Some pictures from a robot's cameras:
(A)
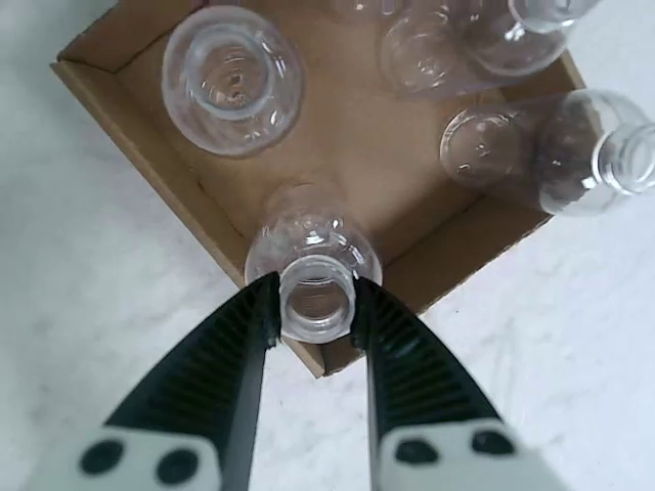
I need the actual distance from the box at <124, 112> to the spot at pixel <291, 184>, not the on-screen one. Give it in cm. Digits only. 8.2
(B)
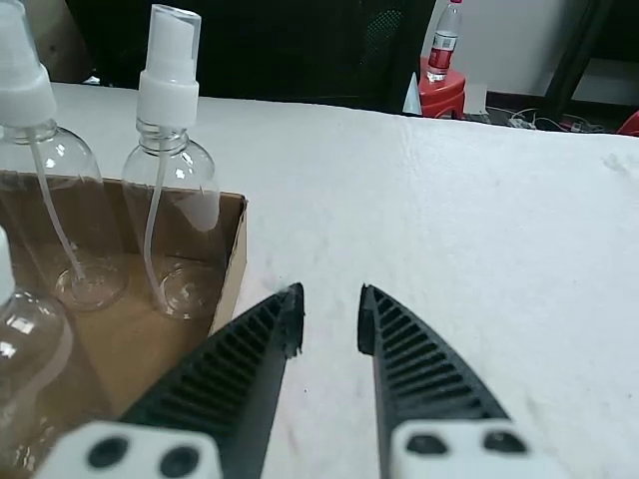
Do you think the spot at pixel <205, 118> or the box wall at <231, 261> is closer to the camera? box wall at <231, 261>
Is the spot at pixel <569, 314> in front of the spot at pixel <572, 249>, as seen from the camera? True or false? true
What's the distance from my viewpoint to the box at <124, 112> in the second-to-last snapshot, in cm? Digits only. 18.8
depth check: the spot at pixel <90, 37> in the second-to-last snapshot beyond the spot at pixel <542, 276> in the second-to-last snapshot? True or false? false
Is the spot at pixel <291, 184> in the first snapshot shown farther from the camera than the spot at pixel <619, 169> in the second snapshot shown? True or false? false
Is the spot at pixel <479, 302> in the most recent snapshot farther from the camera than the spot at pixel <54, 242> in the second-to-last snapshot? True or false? true
